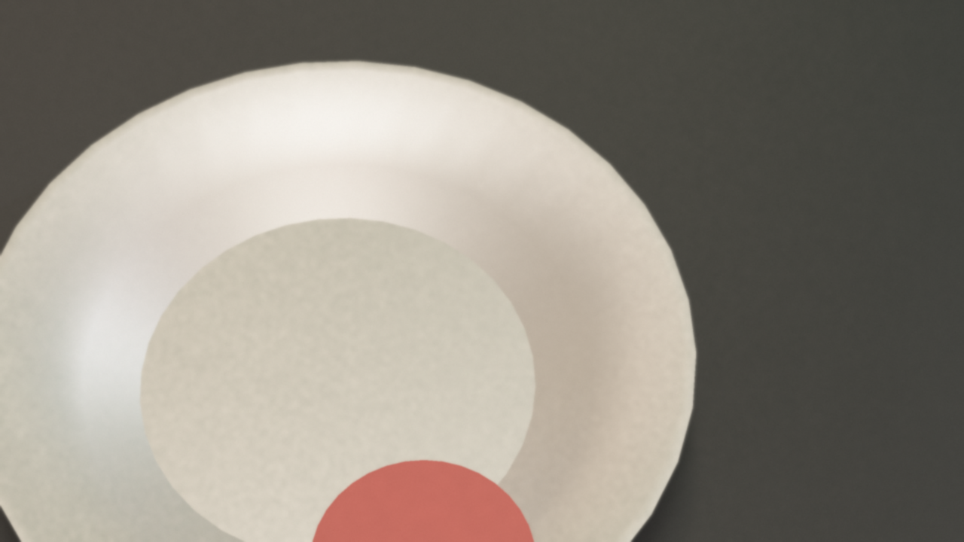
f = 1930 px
The photo places the plate at 336,315 at a depth of 47.6 centimetres.
Relative to the camera, pixel 173,433 sits at a depth of 45.7 centimetres.
In the real scene, pixel 173,433 and the plate at 336,315 are separated by 5.0 centimetres, point to point.
Measured from the camera, pixel 303,115 is 49.4 centimetres away.
Relative to the camera, pixel 38,284 sits at a depth of 46.3 centimetres.
